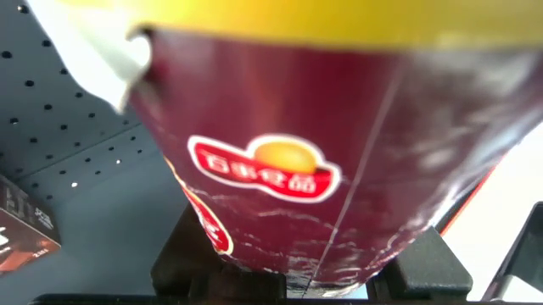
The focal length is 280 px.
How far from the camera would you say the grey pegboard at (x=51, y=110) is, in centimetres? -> 22.9
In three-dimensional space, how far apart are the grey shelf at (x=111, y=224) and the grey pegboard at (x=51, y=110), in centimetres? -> 12.4
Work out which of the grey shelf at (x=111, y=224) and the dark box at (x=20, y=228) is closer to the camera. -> dark box
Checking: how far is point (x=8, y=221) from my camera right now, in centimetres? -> 21.8
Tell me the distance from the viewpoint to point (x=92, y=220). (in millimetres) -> 285
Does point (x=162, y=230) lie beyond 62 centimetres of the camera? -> no
